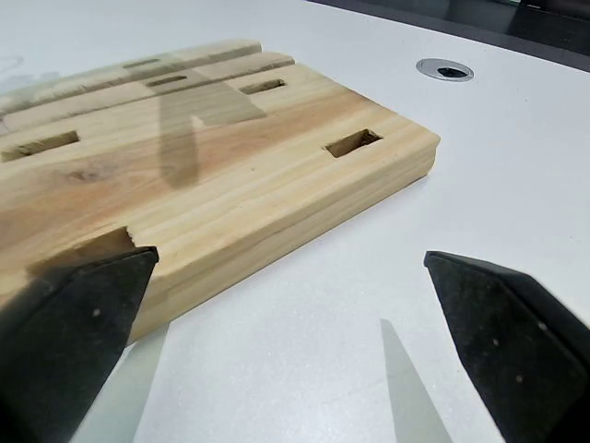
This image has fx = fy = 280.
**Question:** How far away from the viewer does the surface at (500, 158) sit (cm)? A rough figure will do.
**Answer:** Around 20 cm.

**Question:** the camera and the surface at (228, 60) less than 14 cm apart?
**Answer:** no

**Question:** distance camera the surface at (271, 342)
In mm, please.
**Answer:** The depth is 110 mm.

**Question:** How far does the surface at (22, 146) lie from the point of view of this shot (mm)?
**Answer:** Depth: 150 mm.

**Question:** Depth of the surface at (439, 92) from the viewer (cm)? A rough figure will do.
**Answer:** The surface at (439, 92) sits about 26 cm away.

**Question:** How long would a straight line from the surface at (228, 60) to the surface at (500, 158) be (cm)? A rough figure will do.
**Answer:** Looks like 22 cm.

